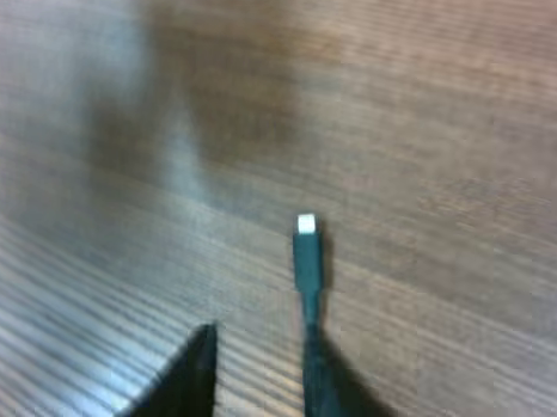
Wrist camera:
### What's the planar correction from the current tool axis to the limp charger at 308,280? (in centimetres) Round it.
right by 2 / down by 2

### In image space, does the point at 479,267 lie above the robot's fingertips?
yes

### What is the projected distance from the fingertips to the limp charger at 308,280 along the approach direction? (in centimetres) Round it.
5

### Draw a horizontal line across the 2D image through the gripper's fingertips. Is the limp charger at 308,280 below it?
no

